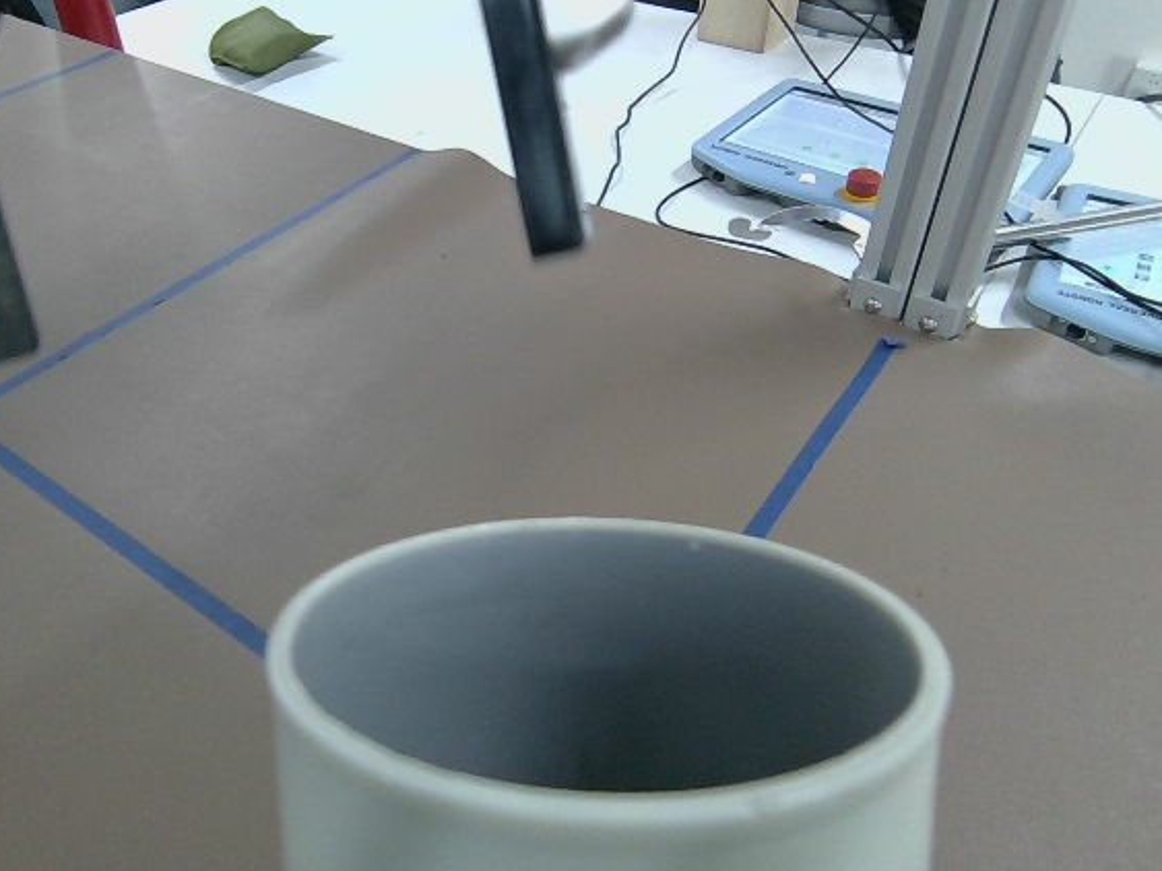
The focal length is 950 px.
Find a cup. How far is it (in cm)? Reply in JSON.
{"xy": [545, 702], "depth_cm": 15.8}
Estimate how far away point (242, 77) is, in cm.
117.8
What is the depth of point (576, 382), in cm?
53.6
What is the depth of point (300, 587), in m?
0.43
